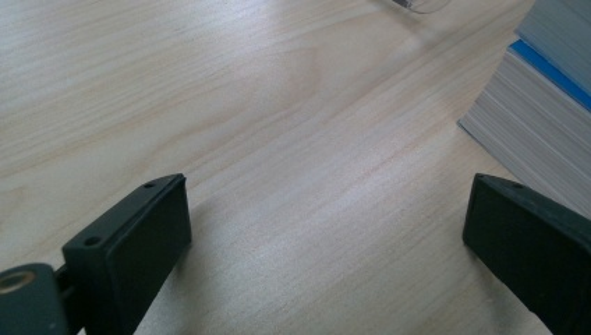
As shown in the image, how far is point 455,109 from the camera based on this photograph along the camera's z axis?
12.4 cm

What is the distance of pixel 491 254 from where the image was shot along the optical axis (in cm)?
7.5

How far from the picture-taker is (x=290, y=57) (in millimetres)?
138

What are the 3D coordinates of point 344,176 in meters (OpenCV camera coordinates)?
(0.018, 0.003, 0.110)

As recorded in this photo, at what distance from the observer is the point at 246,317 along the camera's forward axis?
90 mm

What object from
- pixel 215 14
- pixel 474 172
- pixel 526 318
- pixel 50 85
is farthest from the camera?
pixel 215 14

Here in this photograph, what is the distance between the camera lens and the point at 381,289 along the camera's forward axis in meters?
0.092

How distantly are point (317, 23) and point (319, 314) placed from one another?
129 mm

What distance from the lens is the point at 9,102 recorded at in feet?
0.418

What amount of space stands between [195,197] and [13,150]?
77 millimetres

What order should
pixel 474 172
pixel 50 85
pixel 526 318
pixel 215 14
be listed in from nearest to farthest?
pixel 526 318 → pixel 474 172 → pixel 50 85 → pixel 215 14

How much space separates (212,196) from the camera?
107 mm

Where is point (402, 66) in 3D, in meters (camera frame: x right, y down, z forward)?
(0.048, -0.045, 0.135)

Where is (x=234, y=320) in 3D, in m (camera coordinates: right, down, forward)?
(-0.018, 0.045, 0.089)

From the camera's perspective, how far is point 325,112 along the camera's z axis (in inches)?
4.86

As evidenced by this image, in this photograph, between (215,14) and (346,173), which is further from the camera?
(215,14)

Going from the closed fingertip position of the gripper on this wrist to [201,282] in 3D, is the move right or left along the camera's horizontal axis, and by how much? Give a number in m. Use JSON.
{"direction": "left", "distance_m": 0.039}

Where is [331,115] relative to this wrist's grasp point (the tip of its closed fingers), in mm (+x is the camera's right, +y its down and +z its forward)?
(5, -29, 9)

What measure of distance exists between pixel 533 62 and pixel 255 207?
96 mm

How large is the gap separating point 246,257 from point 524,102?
10.1 centimetres

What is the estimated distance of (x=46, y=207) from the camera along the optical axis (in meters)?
0.106

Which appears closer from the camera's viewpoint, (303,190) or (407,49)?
(303,190)

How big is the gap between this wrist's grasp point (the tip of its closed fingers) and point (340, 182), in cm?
0.8

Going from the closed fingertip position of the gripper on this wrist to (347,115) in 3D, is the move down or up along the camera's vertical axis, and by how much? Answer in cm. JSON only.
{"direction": "up", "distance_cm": 2.9}

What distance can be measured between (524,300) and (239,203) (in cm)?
8.2

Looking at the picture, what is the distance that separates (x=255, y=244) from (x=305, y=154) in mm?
38

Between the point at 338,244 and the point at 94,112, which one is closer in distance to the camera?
the point at 338,244
